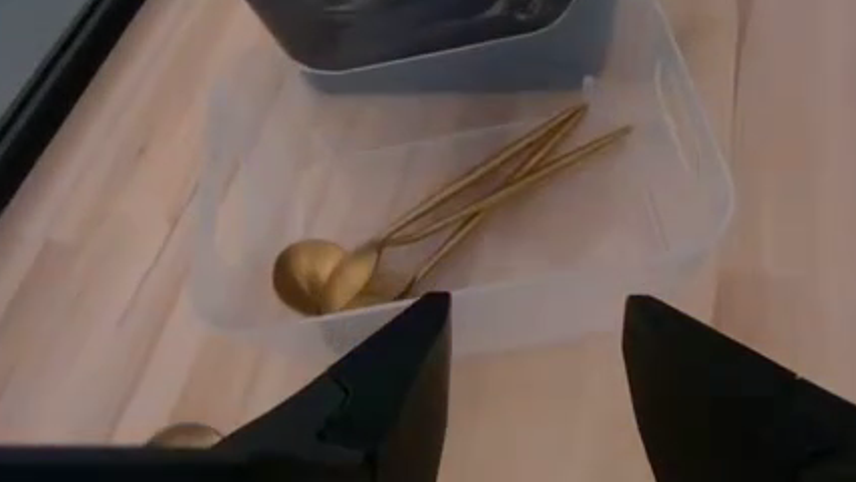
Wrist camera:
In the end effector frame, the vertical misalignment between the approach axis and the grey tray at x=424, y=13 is 4.0 centimetres up.
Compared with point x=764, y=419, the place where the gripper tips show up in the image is higher.
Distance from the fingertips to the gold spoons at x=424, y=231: 21.3 centimetres.
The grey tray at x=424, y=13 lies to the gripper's left.
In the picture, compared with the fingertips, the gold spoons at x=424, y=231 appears higher.
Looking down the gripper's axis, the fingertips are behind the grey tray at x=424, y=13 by 24.2 centimetres.
